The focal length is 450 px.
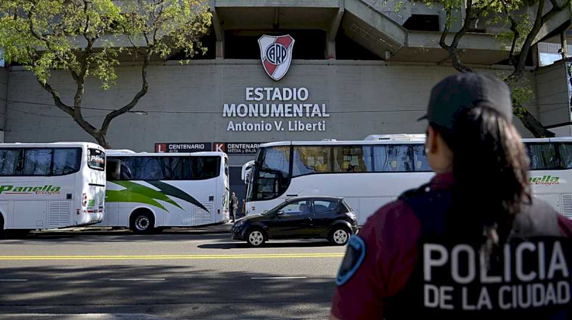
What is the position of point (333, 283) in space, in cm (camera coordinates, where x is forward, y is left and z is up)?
(745, -80, -206)

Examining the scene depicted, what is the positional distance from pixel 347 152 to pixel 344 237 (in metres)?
4.70

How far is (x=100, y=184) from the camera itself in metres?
17.5

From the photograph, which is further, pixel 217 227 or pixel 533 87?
pixel 533 87

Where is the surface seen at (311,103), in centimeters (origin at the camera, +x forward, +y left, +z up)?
(2684, -152, 339)

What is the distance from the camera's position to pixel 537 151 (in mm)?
16891

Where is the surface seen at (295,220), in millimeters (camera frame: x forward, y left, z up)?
(12820, -264, -1720)

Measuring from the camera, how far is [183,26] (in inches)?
814

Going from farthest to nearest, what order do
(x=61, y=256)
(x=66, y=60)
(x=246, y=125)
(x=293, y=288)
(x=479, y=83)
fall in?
(x=246, y=125) > (x=66, y=60) > (x=61, y=256) > (x=293, y=288) > (x=479, y=83)

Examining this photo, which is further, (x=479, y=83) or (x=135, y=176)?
(x=135, y=176)

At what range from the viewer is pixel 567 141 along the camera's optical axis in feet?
55.3

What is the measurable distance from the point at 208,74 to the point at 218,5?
405 cm

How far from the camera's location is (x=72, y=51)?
2394 centimetres

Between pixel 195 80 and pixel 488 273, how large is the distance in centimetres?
2617

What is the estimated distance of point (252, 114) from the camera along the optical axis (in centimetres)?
2642

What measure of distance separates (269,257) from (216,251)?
2.02m

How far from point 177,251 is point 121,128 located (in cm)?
1668

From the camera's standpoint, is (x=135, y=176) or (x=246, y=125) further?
(x=246, y=125)

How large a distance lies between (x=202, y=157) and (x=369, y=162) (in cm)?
680

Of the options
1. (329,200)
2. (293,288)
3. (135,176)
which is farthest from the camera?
(135,176)

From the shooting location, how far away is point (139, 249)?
11969mm

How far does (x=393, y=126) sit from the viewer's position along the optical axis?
27.0 m

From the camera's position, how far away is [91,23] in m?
19.1
